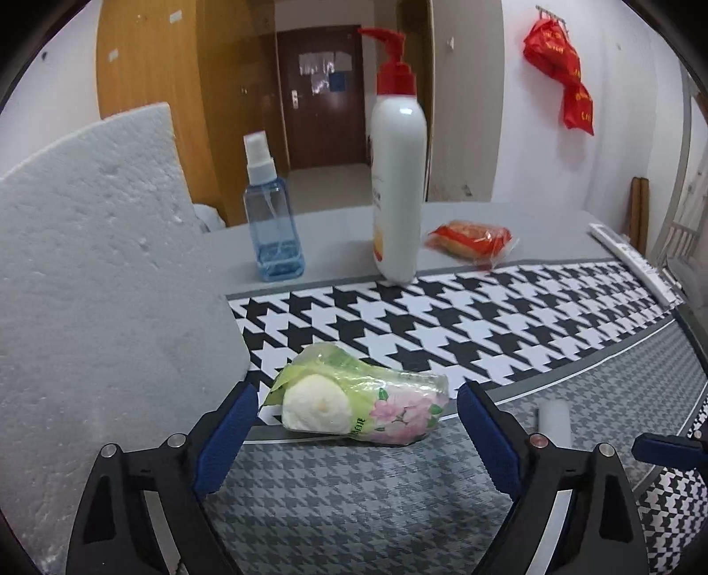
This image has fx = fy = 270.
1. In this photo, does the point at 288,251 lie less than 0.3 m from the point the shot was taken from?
yes
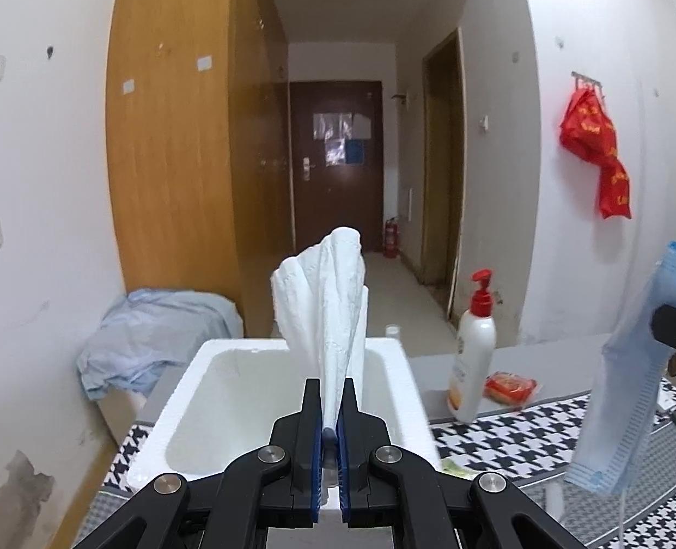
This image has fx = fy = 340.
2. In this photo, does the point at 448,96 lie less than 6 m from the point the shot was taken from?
yes
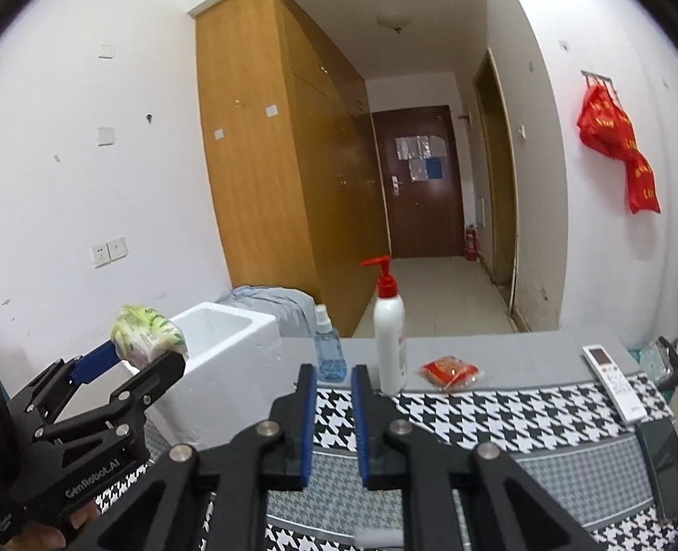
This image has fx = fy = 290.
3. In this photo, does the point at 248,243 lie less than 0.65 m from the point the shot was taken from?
no
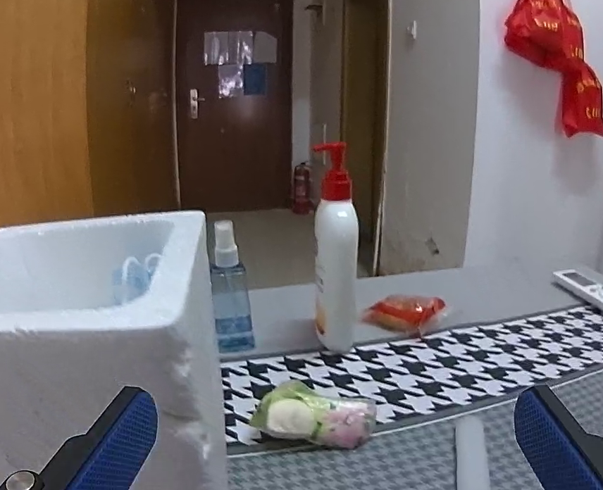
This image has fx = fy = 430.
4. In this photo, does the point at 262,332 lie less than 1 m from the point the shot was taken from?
yes
